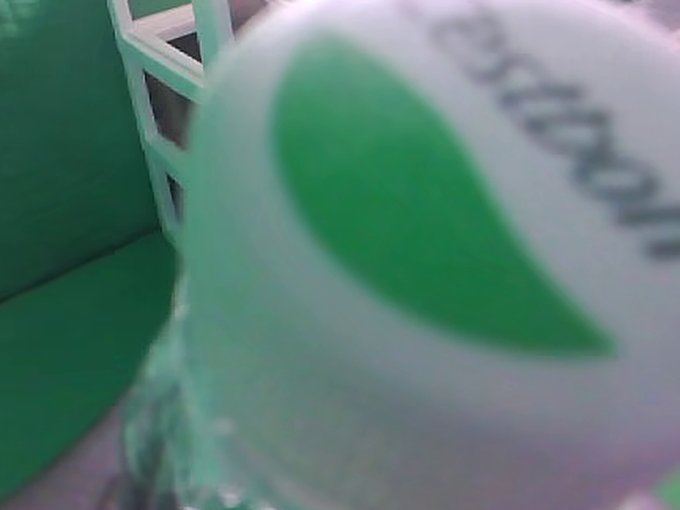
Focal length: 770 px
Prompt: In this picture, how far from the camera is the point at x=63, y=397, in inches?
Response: 22.6 inches from the camera.

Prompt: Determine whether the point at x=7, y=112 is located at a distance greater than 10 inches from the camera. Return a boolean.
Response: True

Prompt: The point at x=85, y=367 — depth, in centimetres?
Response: Maybe 59.9 centimetres.

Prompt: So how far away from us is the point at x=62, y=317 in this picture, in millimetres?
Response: 653 millimetres from the camera.

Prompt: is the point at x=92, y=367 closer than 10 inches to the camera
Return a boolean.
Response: False

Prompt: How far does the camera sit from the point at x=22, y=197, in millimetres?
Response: Close to 659 millimetres.

